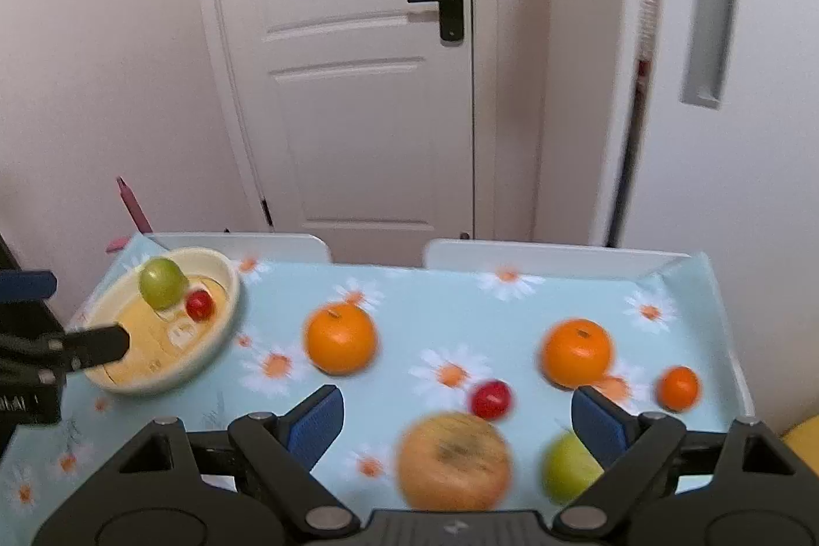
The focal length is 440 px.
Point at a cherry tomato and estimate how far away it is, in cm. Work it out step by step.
Position in the image: (492, 397)
Opposite edges: (470, 400), (512, 400)
Span in the image = 512 - 470 = 42 px
Actual span ≈ 3.0 cm
Distance = focal length × actual span / span in the image = 440 × 3.0 / 42 = 31.4 cm
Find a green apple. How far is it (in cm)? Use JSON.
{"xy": [162, 282], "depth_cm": 37.6}
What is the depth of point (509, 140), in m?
1.219
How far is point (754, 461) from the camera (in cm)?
7.3
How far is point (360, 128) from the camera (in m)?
1.239
